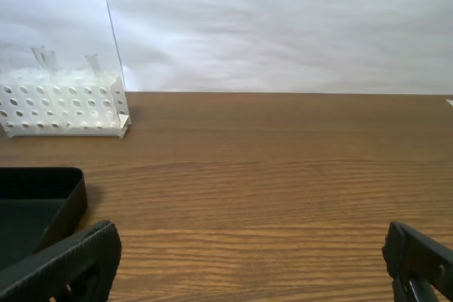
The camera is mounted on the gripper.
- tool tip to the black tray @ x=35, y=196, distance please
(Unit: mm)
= 348
